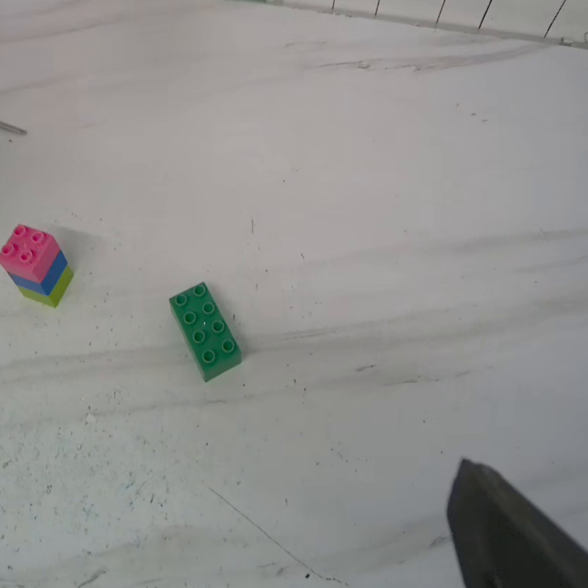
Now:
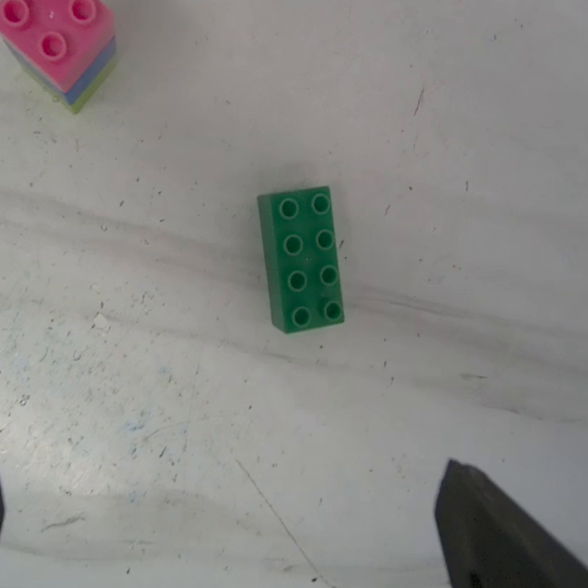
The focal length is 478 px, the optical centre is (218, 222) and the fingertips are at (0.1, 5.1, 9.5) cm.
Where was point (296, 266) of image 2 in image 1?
[195, 328]
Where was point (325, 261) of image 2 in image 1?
[212, 319]
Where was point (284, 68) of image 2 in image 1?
[166, 241]
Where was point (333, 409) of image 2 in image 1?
[269, 425]
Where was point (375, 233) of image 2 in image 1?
[254, 303]
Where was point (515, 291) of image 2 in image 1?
[368, 302]
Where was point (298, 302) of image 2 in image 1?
[203, 348]
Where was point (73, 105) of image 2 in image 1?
[52, 299]
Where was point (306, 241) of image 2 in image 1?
[197, 313]
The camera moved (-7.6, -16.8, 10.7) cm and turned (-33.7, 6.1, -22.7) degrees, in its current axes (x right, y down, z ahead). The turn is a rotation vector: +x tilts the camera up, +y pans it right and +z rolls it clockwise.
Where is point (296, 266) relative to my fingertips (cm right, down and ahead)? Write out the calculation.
Match in image 1: (195, 328)
Lens distortion: small
With the camera's turn undone = (195, 328) rotated by (33.7, -6.1, 22.7) degrees = (158, 14)
Shift in y = 14 - 266 = -252 px
Pixels from centre = 14 - 222 = -208 px
Depth = (focal length · move down - pixels from centre · move ahead) / shift = (478 · (-16.8) - (-208) · 10.7) / (-252) = (-8030.4 - (-2225.6)) / (-252) = -5804.8 / (-252) = 23.0 cm
Right of the camera = (x - centre x) · depth / focal length = (296 - 218) · 23.0 / 478 = 3.8 cm
Down from the camera = (y - centre y) · depth / focal length = (266 - 222) · 23.0 / 478 = 2.1 cm
Offset = (right, down, depth) - fingertips = (3.8, 2.1, 23.0) - (0.1, 5.1, 9.5) = (3.7, -3.0, 13.5) cm
Would closing now pinch that exact spot? no
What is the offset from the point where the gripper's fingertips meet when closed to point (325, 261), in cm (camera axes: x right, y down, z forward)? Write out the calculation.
Match in image 1: (212, 319)
Lens distortion: small
With the camera's turn undone = (212, 319) rotated by (33.7, -6.1, 22.7) degrees = (178, 12)
Shift in y = 12 - 261 = -249 px
Pixels from centre = 12 - 222 = -210 px
Depth = (focal length · move down - pixels from centre · move ahead) / shift = (478 · (-16.8) - (-210) · 10.7) / (-249) = (-8030.4 - (-2247)) / (-249) = -5783.4 / (-249) = 23.2 cm
Right of the camera = (x - centre x) · depth / focal length = (325 - 218) · 23.2 / 478 = 5.2 cm
Down from the camera = (y - centre y) · depth / focal length = (261 - 222) · 23.2 / 478 = 1.9 cm
Offset = (right, down, depth) - fingertips = (5.2, 1.9, 23.2) - (0.1, 5.1, 9.5) = (5.1, -3.2, 13.7) cm
Would closing now pinch that exact spot? no
